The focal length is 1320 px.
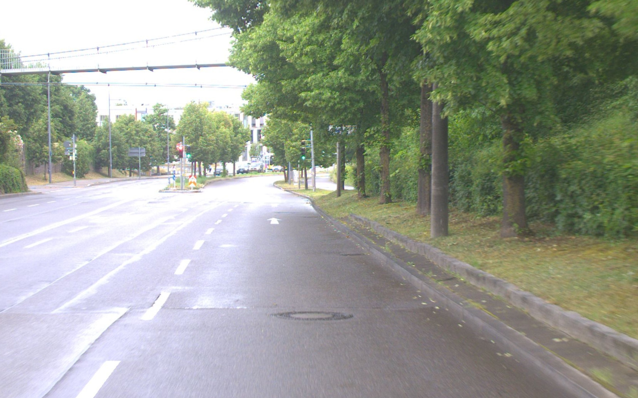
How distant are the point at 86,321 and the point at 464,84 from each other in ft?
20.2

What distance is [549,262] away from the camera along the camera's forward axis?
15748 mm

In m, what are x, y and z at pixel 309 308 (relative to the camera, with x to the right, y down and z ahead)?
(-0.11, 1.22, 14.77)

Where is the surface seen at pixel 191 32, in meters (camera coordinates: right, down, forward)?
(-6.48, -8.42, 66.84)

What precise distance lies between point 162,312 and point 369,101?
3141cm

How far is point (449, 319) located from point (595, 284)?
1.60m

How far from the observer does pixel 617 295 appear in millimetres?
12103

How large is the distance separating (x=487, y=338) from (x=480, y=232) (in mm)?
10028

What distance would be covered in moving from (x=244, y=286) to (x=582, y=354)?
8.06m

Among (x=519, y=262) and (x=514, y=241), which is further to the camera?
(x=514, y=241)

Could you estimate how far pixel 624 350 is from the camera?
9480 millimetres

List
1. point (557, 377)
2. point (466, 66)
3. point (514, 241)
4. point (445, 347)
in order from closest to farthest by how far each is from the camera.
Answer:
point (557, 377), point (445, 347), point (466, 66), point (514, 241)

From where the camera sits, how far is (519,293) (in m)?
13.4

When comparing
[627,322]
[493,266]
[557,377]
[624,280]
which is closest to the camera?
[557,377]

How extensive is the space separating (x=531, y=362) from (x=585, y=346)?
440 mm

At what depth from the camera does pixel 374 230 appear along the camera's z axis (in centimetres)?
2964

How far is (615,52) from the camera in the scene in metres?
22.8

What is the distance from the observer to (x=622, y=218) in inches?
648

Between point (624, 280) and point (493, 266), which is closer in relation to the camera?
point (624, 280)

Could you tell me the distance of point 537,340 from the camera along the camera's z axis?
1100 cm

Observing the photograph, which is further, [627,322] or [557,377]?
[627,322]

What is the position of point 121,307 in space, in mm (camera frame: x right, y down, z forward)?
(-2232, 1217, 14830)

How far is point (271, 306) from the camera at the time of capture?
14918 millimetres
